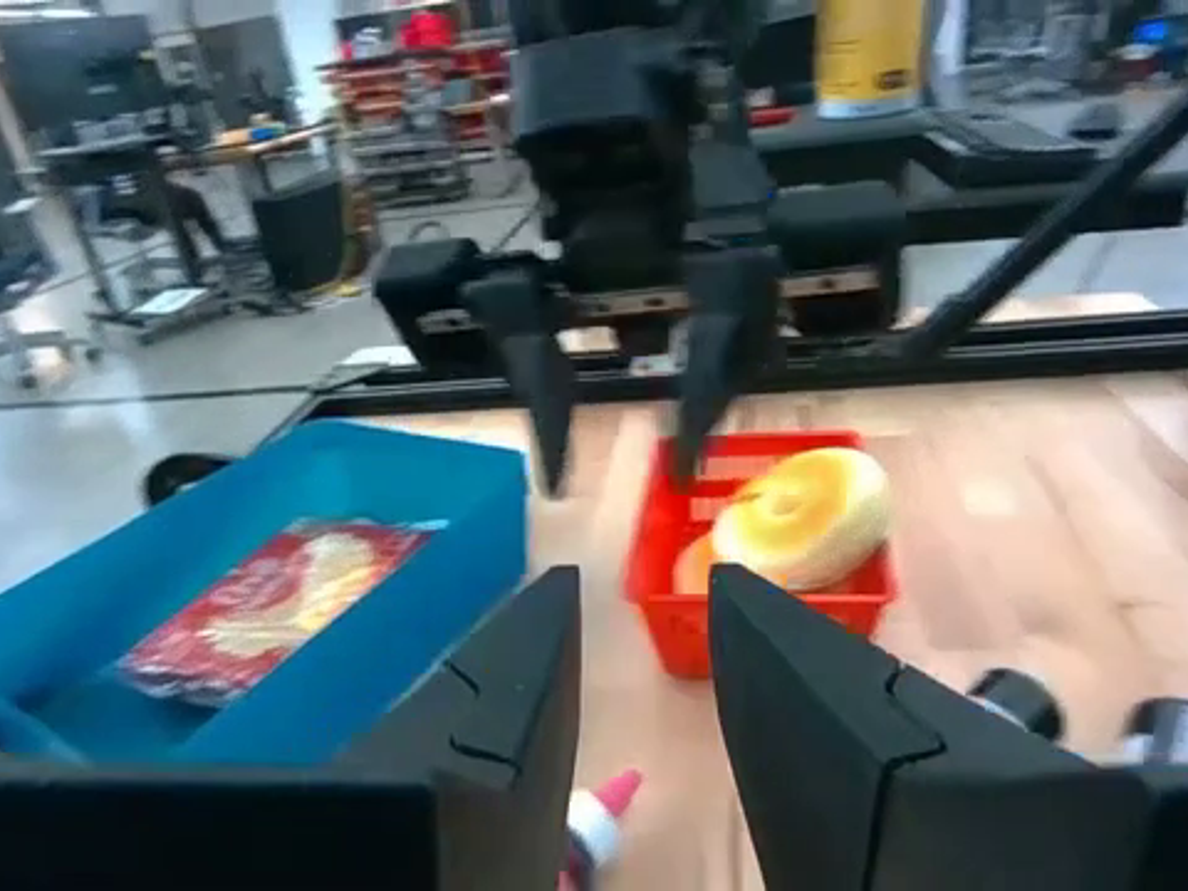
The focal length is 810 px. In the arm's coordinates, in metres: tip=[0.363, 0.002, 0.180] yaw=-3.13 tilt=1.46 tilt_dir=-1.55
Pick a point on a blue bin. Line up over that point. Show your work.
Blue bin: pixel (21, 657)
Spot straight below the gripper: below the image
Gap right in the image ≈ -0.314 m
Gap up in the image ≈ 0.223 m
Image right, in the arm's axes = (cos(yaw), sin(yaw)) = (cos(-3.13), sin(-3.13)) = (-1.000, -0.012)
Image up, in the arm's axes = (-sin(yaw), cos(yaw)) = (0.012, -1.000)
Move = gap right × image right + gap up × image up = -0.314 × (-1.000, -0.012) + 0.223 × (0.012, -1.000) = (0.317, -0.219) m
New position = tip + move = (0.363, 0.002) + (0.317, -0.219) = (0.680, -0.217) m
Distance to move = √(0.317² + (-0.219)²) = 0.385 m
Lined up to begin with (within 0.02 m)? 0.385 ≥ 0.02, so no
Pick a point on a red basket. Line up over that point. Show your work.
Red basket: pixel (743, 454)
Spot straight below the gripper: below the image
Gap right in the image ≈ 0.066 m
Gap up in the image ≈ 0.321 m
Image right, in the arm's axes = (cos(yaw), sin(yaw)) = (cos(-3.13), sin(-3.13)) = (-1.000, -0.012)
Image up, in the arm's axes = (-sin(yaw), cos(yaw)) = (0.012, -1.000)
Move = gap right × image right + gap up × image up = 0.066 × (-1.000, -0.012) + 0.321 × (0.012, -1.000) = (-0.062, -0.322) m
New position = tip + move = (0.363, 0.002) + (-0.062, -0.322) = (0.301, -0.320) m
Distance to move = √((-0.062)² + (-0.322)²) = 0.328 m
Lined up to begin with (within 0.02 m)? 0.328 ≥ 0.02, so no
